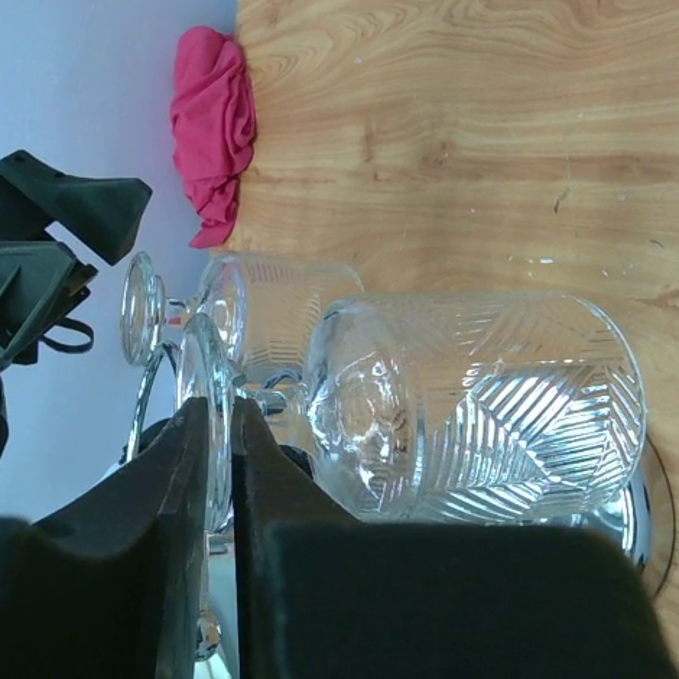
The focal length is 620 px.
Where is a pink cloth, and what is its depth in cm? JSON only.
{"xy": [213, 101], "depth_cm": 73.1}
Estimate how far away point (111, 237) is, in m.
0.39
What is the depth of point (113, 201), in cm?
37.1
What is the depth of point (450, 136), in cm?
44.1
